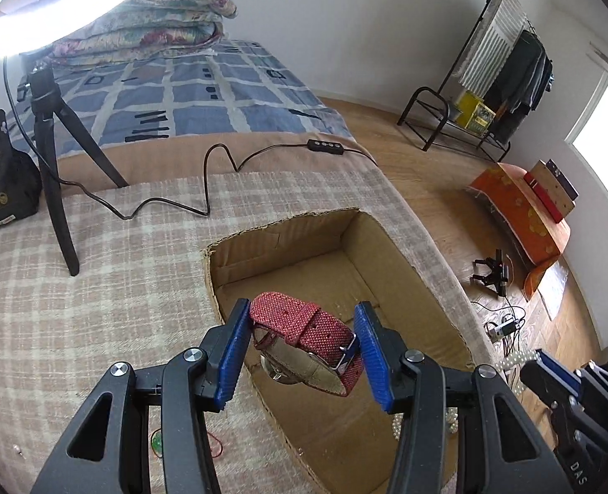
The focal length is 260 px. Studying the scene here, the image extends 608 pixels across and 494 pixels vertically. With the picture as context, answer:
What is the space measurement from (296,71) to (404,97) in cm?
93.7

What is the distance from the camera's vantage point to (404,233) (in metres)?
0.347

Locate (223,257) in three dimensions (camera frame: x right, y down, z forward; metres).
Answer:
(-0.064, 0.009, 0.197)

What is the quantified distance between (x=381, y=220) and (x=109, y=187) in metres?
0.366

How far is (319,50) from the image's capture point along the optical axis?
1.180 meters

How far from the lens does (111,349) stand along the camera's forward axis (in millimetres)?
158

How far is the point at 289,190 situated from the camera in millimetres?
330

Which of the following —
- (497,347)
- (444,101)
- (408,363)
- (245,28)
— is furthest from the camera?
(444,101)

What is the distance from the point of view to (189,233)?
0.818ft

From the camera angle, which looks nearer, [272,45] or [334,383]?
[334,383]

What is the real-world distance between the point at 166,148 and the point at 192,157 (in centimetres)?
4.6

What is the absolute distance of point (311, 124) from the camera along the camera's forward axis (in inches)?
19.88

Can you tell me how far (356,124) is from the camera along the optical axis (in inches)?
53.03

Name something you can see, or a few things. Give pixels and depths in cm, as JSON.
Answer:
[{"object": "cardboard box", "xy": [421, 288], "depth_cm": 22.2}]

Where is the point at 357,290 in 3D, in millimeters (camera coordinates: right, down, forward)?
(57, 45, 264)

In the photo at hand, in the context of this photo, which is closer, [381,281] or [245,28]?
[381,281]

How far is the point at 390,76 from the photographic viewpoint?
4.778ft

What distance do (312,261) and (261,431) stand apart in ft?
0.573
